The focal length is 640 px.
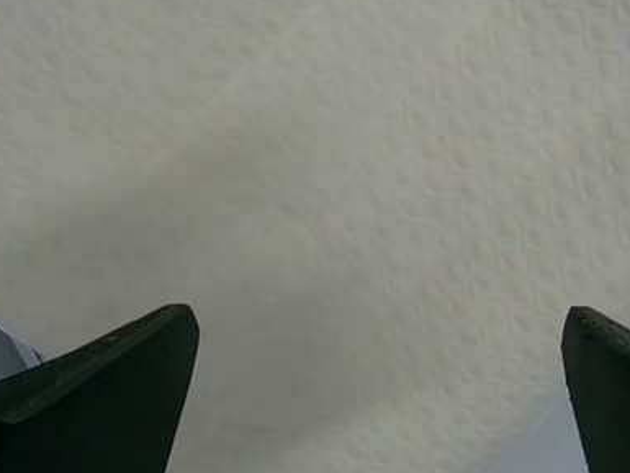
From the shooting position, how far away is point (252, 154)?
0.30 meters

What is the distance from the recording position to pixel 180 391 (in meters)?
0.15

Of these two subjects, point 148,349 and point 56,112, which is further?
point 56,112

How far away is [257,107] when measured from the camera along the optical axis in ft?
0.97

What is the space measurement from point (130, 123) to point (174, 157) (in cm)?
2.4

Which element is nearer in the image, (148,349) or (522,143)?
(148,349)

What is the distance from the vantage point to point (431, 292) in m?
0.29

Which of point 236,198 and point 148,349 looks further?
point 236,198

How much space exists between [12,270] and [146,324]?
0.690 feet

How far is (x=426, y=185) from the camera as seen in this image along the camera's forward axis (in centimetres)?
28.8

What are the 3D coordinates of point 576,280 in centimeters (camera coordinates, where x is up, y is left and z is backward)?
(-2.0, -11.9, -27.9)

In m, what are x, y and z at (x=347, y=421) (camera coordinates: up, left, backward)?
(-0.090, -0.016, -0.310)

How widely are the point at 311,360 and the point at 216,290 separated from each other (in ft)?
0.18

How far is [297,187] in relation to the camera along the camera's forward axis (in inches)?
11.71

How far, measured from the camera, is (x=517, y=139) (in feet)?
0.91

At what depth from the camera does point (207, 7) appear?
0.949 ft

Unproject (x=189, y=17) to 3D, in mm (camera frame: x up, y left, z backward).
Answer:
(96, 54, -291)

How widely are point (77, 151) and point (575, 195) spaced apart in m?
0.23

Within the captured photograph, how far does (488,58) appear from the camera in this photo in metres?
0.28

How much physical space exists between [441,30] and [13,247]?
0.22 meters

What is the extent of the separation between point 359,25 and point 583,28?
0.323 feet
